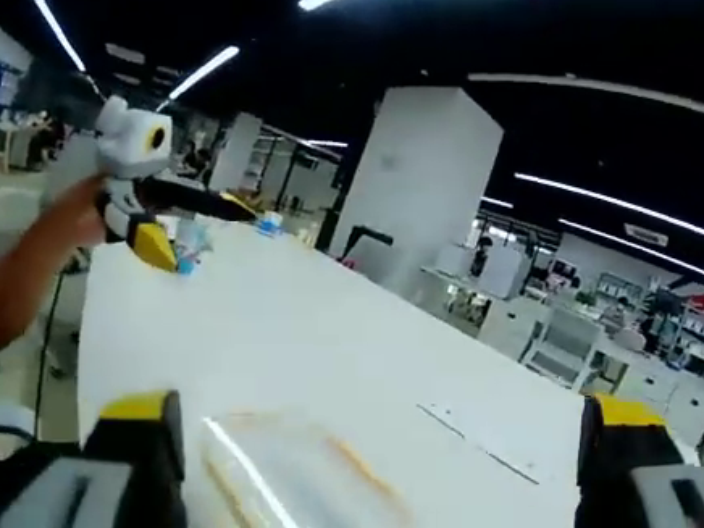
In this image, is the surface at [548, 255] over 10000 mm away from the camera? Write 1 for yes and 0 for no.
0
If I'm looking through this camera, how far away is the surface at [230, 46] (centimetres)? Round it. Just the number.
361
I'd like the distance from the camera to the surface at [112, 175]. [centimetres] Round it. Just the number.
26
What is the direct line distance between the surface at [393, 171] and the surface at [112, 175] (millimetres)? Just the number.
3328
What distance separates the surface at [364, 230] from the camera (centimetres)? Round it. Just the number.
302
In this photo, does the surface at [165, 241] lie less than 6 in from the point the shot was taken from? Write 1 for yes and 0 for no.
0
